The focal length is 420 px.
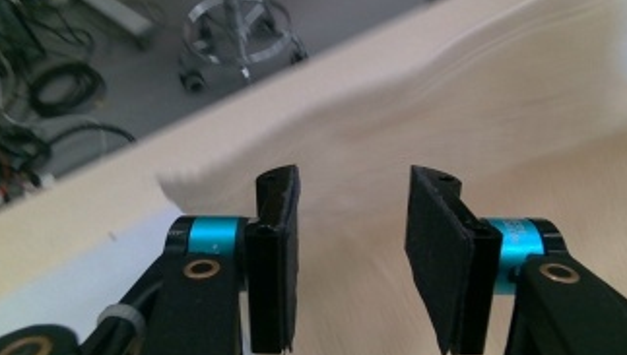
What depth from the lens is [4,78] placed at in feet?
4.187

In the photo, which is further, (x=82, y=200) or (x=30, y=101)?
(x=30, y=101)

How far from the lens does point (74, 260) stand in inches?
10.00

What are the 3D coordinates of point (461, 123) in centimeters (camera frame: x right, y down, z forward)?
(10.8, -4.0, 31.0)

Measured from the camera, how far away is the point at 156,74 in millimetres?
1321

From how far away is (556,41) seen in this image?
14.33 inches

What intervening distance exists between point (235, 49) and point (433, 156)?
105.1 centimetres

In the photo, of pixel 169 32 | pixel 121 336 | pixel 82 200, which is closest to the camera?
pixel 121 336

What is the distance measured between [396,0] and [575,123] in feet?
4.310

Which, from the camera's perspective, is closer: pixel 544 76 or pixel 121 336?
pixel 121 336

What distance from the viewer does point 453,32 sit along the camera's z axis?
382 millimetres

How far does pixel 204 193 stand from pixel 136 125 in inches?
40.63

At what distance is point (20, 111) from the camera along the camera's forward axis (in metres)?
1.252

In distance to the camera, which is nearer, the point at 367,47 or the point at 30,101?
the point at 367,47

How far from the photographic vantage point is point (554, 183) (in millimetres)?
277

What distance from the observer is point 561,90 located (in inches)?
12.95

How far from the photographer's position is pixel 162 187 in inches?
11.40

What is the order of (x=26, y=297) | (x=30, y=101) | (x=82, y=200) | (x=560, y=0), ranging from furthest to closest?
(x=30, y=101) > (x=560, y=0) > (x=82, y=200) > (x=26, y=297)

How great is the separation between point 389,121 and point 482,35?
0.137 meters

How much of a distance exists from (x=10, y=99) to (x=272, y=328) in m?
1.523

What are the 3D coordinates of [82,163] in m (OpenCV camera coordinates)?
(-0.623, -0.037, 1.130)

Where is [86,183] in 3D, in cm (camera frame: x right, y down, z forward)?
(-16.4, 0.4, 30.2)

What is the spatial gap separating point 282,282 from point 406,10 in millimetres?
1526
